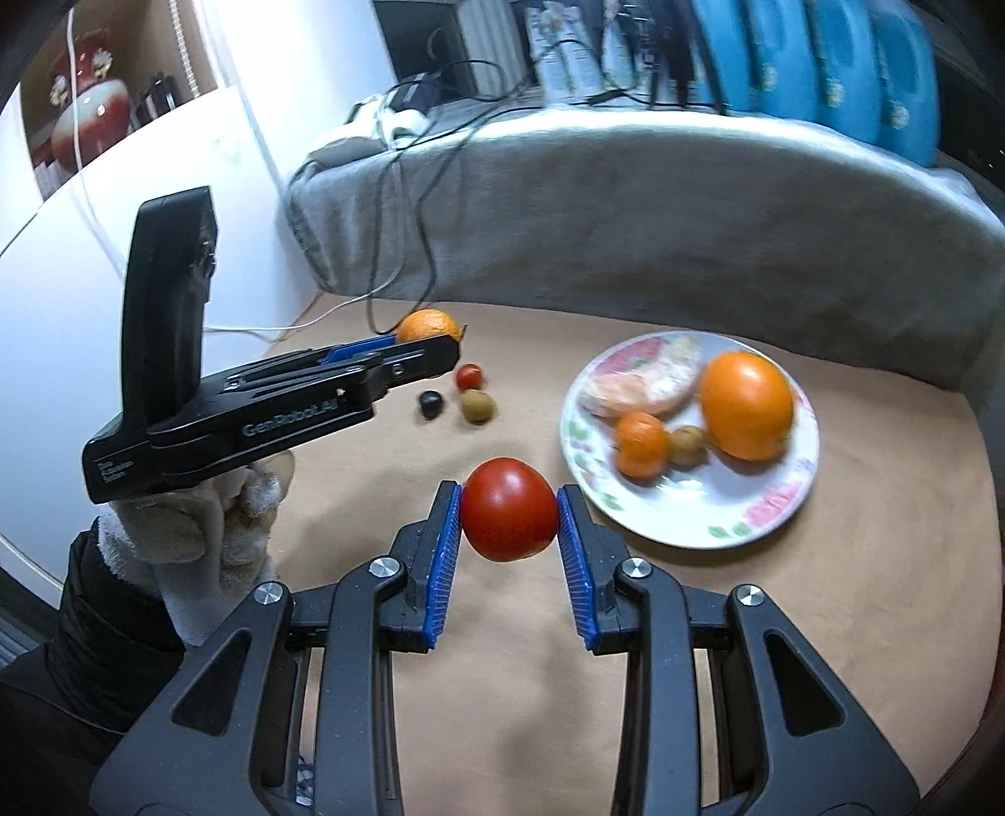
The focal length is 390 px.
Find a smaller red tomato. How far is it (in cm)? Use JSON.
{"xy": [469, 378], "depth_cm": 32.5}
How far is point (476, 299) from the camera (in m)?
0.425
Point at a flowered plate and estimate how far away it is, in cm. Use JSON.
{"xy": [717, 505], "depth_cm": 20.5}
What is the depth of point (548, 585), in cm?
20.7
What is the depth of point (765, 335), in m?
0.287
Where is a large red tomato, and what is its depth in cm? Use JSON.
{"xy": [507, 503], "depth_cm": 10.8}
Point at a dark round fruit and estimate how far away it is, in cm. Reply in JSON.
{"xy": [431, 400], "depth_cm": 31.9}
